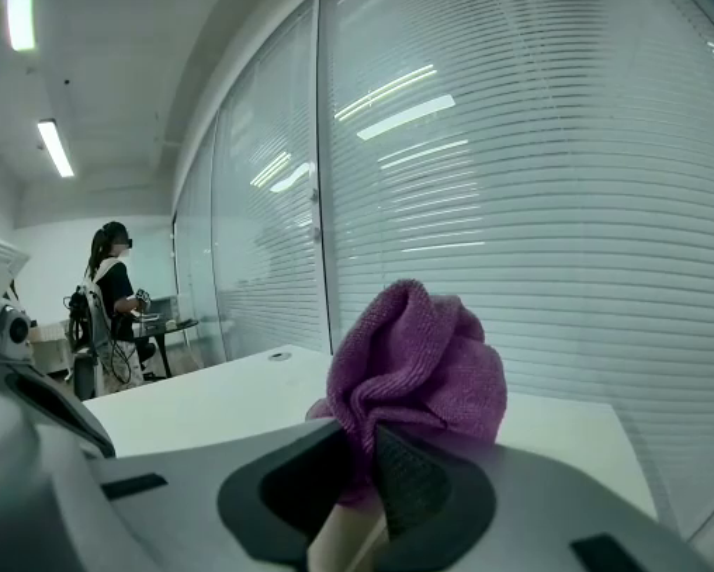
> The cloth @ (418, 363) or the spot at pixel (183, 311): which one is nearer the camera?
cloth @ (418, 363)
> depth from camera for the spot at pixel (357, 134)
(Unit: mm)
487
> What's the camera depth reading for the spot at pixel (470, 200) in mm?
346
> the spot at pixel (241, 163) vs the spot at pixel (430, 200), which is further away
spot at pixel (241, 163)
